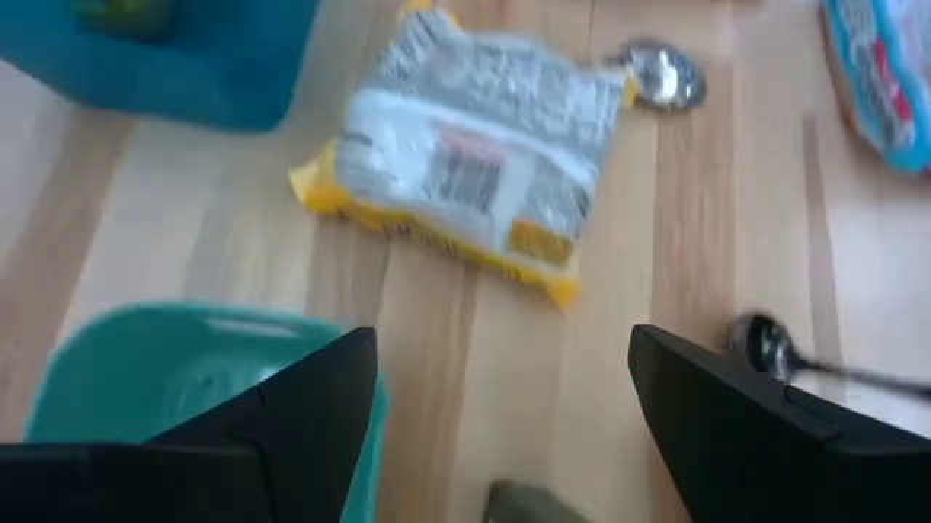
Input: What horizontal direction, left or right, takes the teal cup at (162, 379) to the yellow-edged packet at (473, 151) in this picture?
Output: Right.
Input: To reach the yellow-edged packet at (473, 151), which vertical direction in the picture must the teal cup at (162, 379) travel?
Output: Up.
